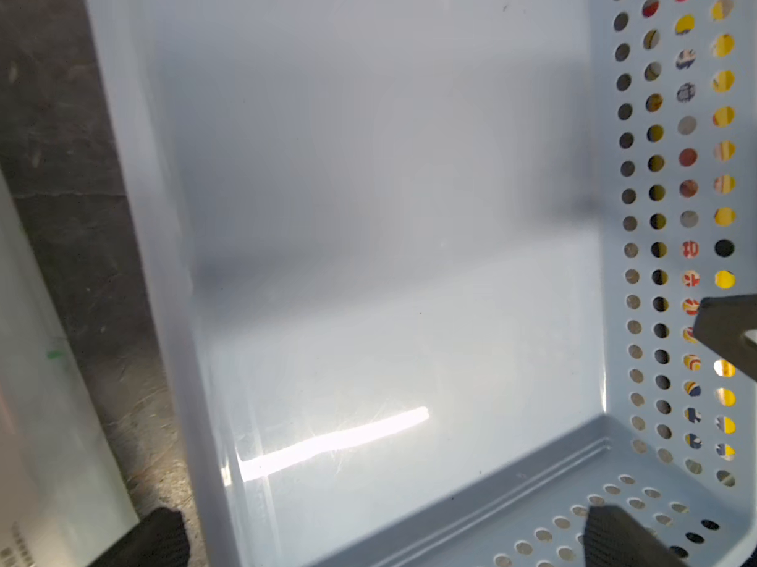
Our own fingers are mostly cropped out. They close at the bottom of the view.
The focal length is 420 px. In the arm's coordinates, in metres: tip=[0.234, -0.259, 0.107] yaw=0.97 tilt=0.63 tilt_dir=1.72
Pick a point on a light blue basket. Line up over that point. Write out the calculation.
Light blue basket: pixel (442, 373)
Going straight down, the gripper lands at: (274, 415)
Offset right in the image ≈ 0.086 m
Offset up in the image ≈ 0.008 m
Image right, in the arm's axes = (cos(yaw), sin(yaw)) = (cos(0.97), sin(0.97)) = (0.565, 0.825)
Image up, in the arm's axes = (-sin(yaw), cos(yaw)) = (-0.825, 0.565)
Move = offset right * image right + offset up * image up = 0.086 * (0.565, 0.825) + 0.008 * (-0.825, 0.565) = (0.042, 0.075) m
Target = tip + move = (0.234, -0.259) + (0.042, 0.075) = (0.276, -0.184) m
Length of the move = sqrt(0.042^2 + 0.075^2) = 0.086 m
Already lined up (within 0.02 m)? 0.086 >= 0.02, so no
